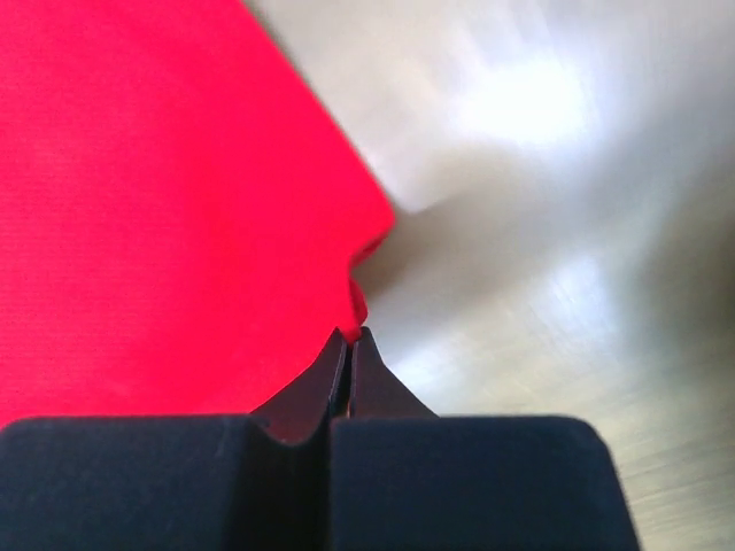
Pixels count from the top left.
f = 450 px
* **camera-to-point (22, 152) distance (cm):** 21
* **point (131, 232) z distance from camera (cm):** 21
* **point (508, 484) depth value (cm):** 3
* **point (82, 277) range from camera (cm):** 21
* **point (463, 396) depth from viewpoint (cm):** 23
